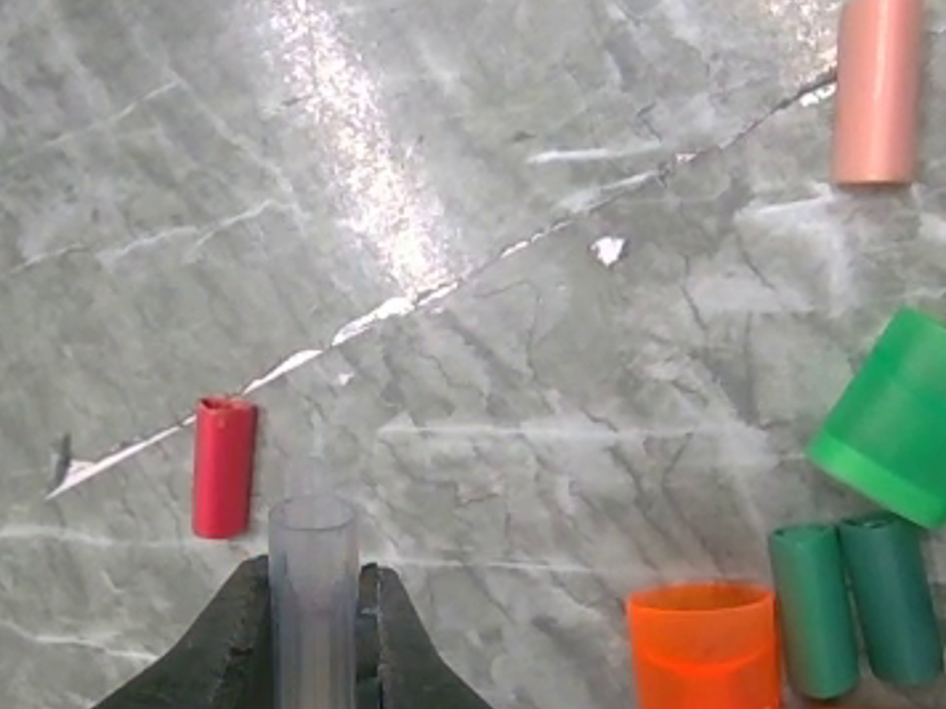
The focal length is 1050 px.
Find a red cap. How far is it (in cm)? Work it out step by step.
Pixel: (224, 423)
Edges: (222, 538), (226, 397)
Size in the image = sqrt((226 - 222)**2 + (538 - 397)**2) = 141 px
Actual size ~ 3.2 cm
Depth = focal length * actual size / size in the image = 1050 * 3.2 / 141 = 23.8 cm
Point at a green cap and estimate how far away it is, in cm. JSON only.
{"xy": [934, 404], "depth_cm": 17.2}
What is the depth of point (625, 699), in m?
0.216
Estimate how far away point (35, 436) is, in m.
0.260
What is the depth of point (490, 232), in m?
0.208
